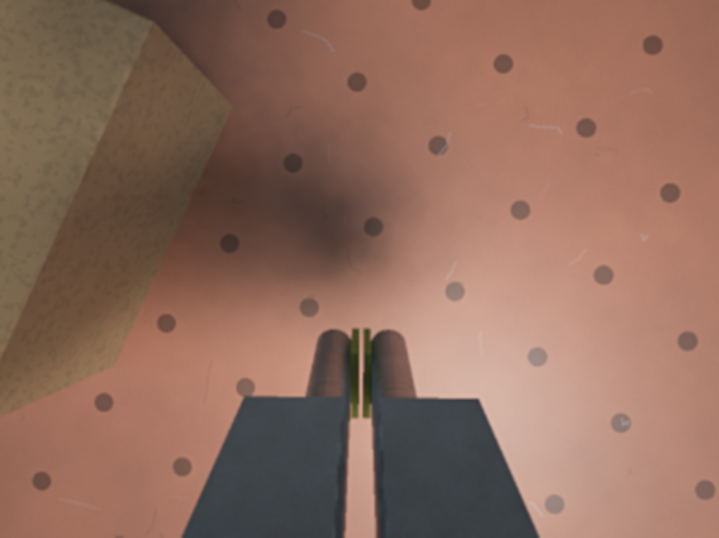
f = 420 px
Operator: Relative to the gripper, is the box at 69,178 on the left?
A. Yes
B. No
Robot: A. Yes
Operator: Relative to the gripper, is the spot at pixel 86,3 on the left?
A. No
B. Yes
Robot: B. Yes
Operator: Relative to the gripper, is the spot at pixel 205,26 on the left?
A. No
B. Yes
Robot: B. Yes
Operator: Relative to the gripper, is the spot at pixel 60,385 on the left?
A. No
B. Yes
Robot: B. Yes
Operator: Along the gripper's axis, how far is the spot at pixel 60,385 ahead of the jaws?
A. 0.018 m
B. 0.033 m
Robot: A. 0.018 m
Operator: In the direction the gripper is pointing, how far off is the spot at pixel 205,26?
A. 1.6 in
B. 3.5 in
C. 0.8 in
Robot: B. 3.5 in
